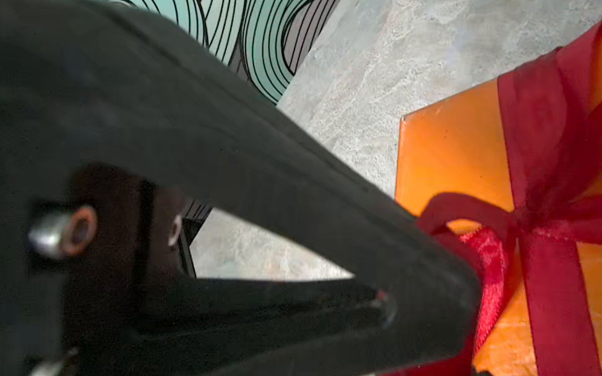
(1) Give the 3D distance separating point x=147, y=354 and point x=483, y=352. (Unit: inches)
Solution: 4.8 inches or so.
(2) Can you tell if point x=483, y=352 is more than 3 inches away from the camera? Yes or no?
Solution: Yes.
(3) So how far away from us is point x=504, y=120 in this picture? (Unit: inches)
Solution: 6.6 inches from the camera.
